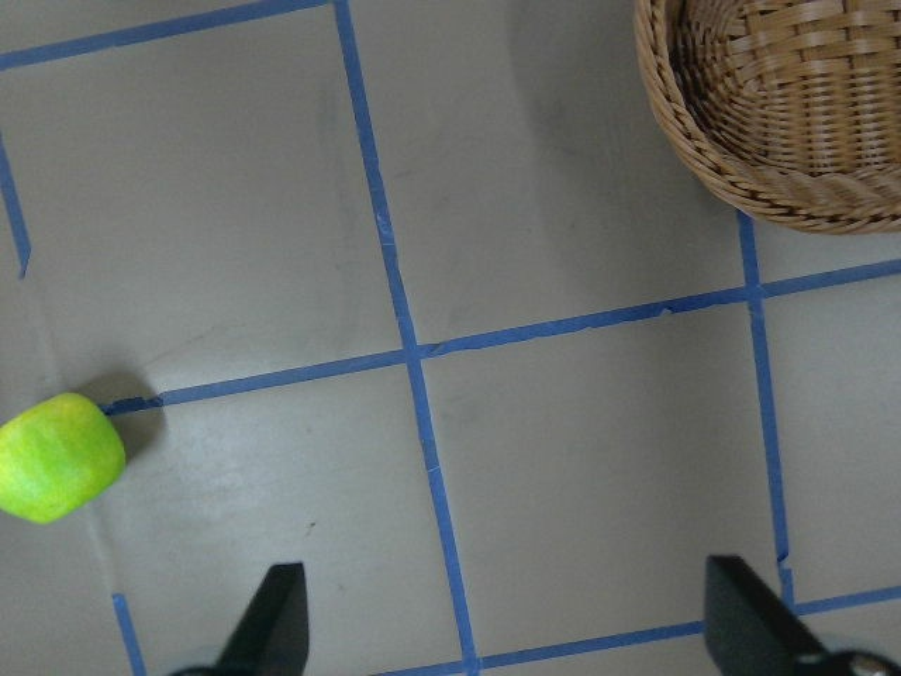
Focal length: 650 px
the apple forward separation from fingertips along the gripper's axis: 9.3 inches.
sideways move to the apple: 9.9 inches left.
